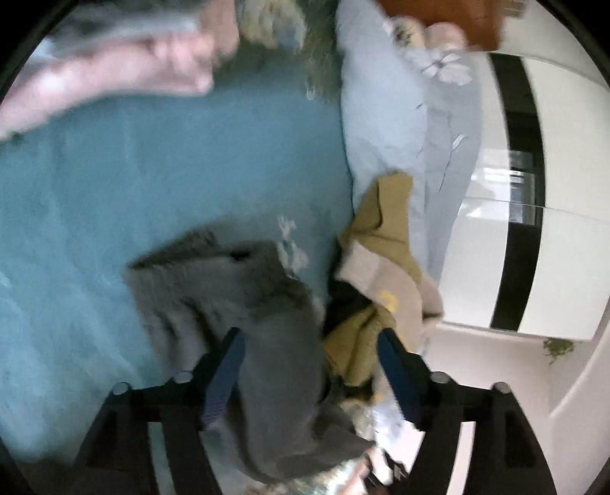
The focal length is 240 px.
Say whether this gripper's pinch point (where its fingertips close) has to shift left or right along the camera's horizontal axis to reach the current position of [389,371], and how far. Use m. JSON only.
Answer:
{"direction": "right", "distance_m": 0.036}

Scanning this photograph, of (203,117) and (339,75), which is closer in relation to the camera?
(203,117)

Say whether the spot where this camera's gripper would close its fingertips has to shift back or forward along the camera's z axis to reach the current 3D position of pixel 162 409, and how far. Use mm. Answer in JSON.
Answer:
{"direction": "back", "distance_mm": 79}

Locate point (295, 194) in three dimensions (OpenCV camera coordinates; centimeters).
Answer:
(-1.7, -8.6, 29.1)

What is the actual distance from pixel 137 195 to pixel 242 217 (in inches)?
4.45

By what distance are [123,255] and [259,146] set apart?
0.18 meters

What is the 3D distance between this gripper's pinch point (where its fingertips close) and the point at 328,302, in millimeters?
246

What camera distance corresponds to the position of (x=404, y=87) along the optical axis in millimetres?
318

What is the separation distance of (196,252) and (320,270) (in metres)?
0.20

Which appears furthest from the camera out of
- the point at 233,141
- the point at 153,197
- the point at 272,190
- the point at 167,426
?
the point at 272,190

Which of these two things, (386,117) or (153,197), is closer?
(153,197)

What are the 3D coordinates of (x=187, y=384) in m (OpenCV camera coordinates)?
(-0.043, 0.044, 0.067)

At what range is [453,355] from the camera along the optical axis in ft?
7.81

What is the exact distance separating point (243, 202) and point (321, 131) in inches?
7.03

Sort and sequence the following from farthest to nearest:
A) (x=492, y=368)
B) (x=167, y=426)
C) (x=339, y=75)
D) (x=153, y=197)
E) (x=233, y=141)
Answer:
(x=492, y=368)
(x=339, y=75)
(x=233, y=141)
(x=153, y=197)
(x=167, y=426)

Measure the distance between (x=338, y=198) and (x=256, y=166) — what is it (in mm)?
165

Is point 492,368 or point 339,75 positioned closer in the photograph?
point 339,75

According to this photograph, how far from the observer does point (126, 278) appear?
0.15 m

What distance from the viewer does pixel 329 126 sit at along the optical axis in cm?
32.2

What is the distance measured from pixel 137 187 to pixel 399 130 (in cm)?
42.5

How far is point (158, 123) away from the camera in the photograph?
14.5cm

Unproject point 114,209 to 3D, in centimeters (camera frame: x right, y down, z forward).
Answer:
(-15.3, -4.1, 13.3)

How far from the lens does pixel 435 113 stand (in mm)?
346

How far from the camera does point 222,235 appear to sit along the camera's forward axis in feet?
0.72

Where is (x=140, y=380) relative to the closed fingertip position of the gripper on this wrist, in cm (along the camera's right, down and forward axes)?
(-15.9, 7.7, 2.6)

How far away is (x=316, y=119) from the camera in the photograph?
0.30m

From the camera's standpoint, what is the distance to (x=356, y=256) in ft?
1.05
